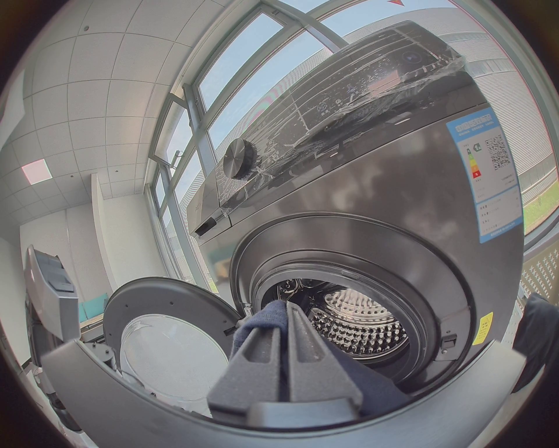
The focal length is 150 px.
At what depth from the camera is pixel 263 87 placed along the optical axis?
1.012m

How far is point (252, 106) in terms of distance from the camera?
112.0 cm

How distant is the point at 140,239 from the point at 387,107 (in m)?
3.997

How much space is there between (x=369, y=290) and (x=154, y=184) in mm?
4270

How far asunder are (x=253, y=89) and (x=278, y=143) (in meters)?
1.450

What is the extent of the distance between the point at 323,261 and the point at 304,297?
1.468ft

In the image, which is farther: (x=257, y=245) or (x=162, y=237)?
(x=162, y=237)

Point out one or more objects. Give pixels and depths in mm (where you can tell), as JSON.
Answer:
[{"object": "drum", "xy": [356, 327], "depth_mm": 459}, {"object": "blue garment", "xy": [262, 317]}]

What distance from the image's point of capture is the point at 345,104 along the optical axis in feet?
0.360

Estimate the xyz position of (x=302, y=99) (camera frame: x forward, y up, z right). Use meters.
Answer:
(0.138, 0.139, 0.026)

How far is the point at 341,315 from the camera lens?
507 millimetres

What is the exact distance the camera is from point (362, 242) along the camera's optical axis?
0.149 meters

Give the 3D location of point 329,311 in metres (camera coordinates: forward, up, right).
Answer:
(0.535, -0.351, 0.199)

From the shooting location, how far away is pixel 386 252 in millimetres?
135

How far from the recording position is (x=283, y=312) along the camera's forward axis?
2.87 inches

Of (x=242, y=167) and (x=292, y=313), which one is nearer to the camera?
(x=292, y=313)

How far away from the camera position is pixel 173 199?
2.372 m

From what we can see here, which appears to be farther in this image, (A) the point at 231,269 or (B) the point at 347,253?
(A) the point at 231,269
